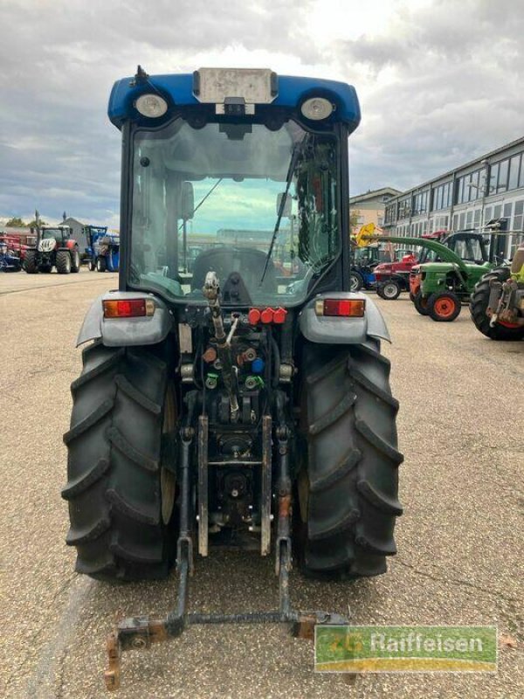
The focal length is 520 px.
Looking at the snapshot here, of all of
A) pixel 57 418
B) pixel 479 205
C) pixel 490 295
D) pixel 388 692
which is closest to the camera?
pixel 388 692

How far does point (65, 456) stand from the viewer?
13.5 ft

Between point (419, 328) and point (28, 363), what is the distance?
7.90 m

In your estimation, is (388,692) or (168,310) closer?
(388,692)

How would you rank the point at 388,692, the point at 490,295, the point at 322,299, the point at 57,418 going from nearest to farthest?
the point at 388,692
the point at 322,299
the point at 57,418
the point at 490,295

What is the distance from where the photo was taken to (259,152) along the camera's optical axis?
253cm

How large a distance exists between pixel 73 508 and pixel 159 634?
2.08 feet

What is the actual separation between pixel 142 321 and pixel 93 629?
4.40 feet

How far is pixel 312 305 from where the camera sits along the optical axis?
240 centimetres

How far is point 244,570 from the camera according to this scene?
261cm

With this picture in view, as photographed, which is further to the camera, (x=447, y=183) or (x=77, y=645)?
(x=447, y=183)

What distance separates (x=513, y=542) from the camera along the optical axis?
2.98 meters

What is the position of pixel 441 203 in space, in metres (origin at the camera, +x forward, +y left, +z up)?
(40.69, -13.94, 11.36)

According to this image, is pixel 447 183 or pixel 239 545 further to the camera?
pixel 447 183

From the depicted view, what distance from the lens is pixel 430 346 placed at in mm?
9266

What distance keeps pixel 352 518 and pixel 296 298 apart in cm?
106

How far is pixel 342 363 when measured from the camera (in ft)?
7.75

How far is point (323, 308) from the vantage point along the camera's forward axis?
2338 millimetres

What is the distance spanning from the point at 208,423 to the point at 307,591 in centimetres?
96

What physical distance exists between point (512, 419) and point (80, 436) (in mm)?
4395

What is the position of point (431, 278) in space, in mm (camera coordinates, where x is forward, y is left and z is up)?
(13312, -4317, 1809)

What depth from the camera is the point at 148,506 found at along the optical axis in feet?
7.14

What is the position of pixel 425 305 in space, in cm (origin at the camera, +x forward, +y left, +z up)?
(1336, -418, 112)
